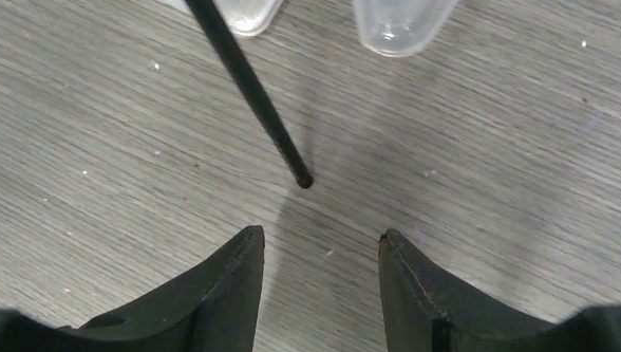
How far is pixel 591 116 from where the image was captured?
0.16m

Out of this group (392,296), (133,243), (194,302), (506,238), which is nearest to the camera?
(194,302)

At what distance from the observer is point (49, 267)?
19.2 centimetres

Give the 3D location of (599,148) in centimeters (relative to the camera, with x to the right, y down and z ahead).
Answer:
(10.3, -1.0, 15.8)

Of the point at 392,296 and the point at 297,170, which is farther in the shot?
the point at 297,170

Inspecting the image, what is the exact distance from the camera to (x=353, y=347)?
0.17 meters

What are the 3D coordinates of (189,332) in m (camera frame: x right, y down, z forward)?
(-0.019, 0.025, 0.073)

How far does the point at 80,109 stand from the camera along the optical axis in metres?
0.19

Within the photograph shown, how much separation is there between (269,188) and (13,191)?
11.2cm

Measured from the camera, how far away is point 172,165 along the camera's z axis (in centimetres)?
18.5

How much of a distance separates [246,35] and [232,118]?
3.3 centimetres

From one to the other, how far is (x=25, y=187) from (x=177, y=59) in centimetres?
8.5

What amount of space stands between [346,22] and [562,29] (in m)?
0.08

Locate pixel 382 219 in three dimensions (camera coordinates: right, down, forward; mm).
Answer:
(27, 16, 170)

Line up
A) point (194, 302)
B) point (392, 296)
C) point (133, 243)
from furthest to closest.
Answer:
point (133, 243) → point (392, 296) → point (194, 302)

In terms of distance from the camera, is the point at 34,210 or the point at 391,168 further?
the point at 34,210

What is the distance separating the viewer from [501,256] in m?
0.16

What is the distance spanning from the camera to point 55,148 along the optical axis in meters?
0.19

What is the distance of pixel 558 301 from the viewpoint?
15.7 centimetres

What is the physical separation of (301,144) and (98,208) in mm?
88

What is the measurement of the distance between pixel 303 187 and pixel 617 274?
116mm

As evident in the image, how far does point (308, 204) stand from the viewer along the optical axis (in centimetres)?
17.5

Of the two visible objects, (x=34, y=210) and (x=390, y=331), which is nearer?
(x=390, y=331)
